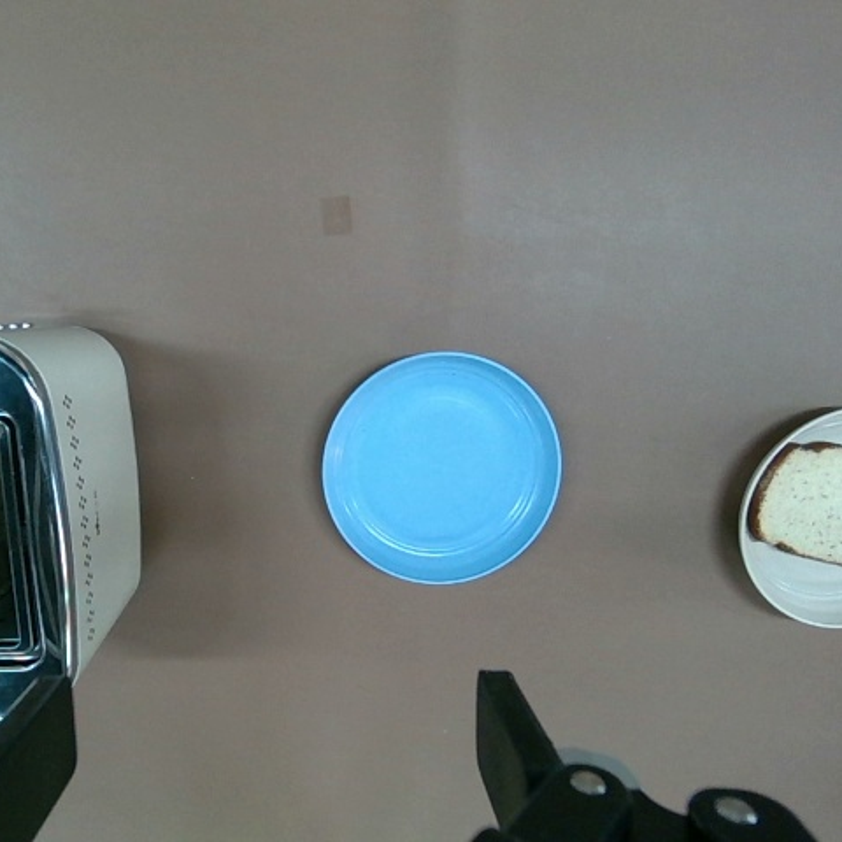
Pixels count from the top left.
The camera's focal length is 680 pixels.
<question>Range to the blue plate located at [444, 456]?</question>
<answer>Approx. 58.1 cm.</answer>
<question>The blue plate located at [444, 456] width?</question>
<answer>Approx. 19.9 cm.</answer>
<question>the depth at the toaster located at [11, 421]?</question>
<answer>Approx. 39.6 cm.</answer>
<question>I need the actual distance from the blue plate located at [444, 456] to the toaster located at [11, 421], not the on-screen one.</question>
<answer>Approx. 34.1 cm.</answer>
